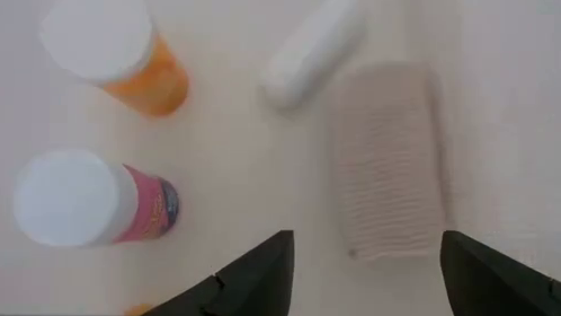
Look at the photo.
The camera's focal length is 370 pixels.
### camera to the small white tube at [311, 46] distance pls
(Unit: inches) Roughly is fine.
8 in

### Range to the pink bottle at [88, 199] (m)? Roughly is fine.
0.14 m

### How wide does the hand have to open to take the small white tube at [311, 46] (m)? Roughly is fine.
0.03 m

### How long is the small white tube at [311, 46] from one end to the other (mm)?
80 mm

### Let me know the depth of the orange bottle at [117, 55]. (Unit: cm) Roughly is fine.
16 cm

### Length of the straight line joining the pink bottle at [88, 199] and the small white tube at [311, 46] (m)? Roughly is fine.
0.14 m

